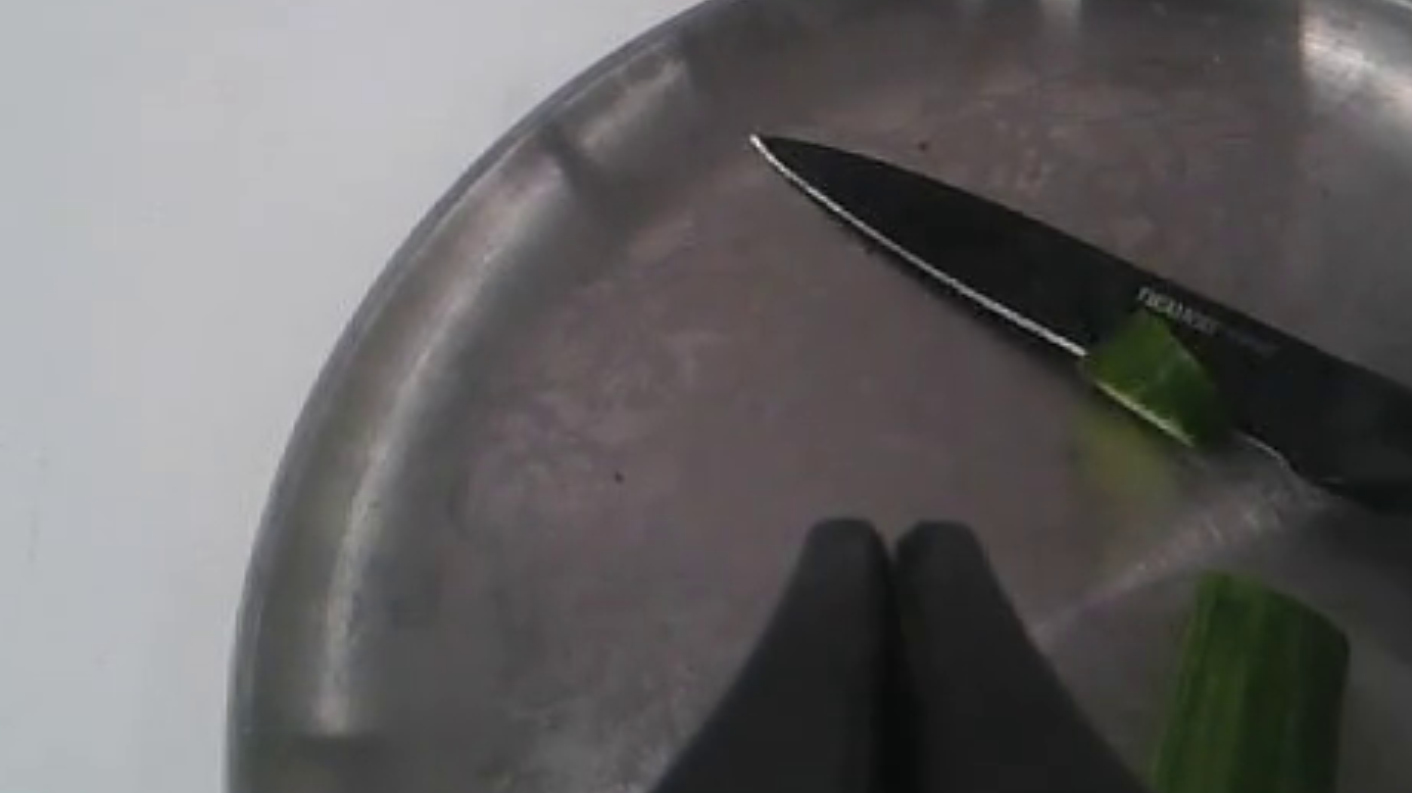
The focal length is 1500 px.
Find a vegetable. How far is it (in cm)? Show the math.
Position in the image: (1248, 757)
Endpoints: (1160, 736), (1337, 756)
Apparent size = √((1337 − 1160)² + (756 − 736)²) = 178 px
Real size ≈ 2.6 cm
Distance = focal length × real size ÷ apparent size = 1500 × 2.6 ÷ 178 = 21.9 cm
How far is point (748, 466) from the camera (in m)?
0.264
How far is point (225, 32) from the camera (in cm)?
32.4
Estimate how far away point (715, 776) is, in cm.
8.0
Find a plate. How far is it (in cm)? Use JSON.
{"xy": [580, 430], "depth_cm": 26.8}
